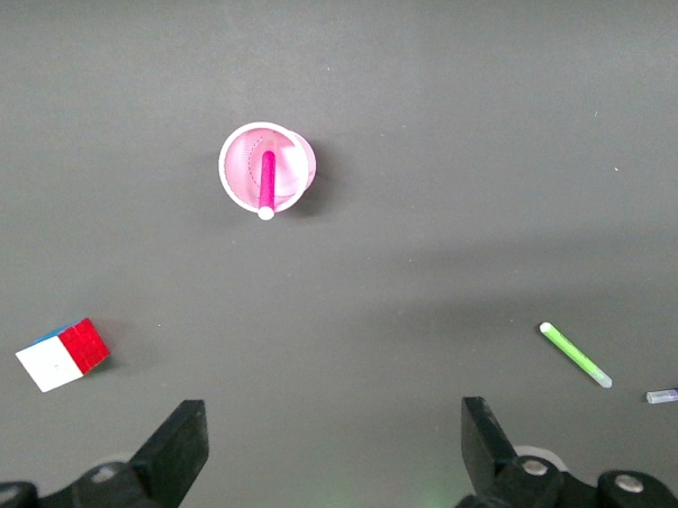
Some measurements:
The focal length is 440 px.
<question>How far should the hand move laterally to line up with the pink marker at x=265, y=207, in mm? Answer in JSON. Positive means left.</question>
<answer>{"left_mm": 85}</answer>
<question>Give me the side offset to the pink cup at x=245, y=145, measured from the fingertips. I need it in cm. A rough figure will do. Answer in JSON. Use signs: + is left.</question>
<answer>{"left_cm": 12}</answer>
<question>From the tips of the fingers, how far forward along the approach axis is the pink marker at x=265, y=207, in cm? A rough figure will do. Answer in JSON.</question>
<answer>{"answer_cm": 27}</answer>
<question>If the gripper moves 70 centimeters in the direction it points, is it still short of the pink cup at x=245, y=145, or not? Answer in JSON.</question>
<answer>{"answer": false}</answer>
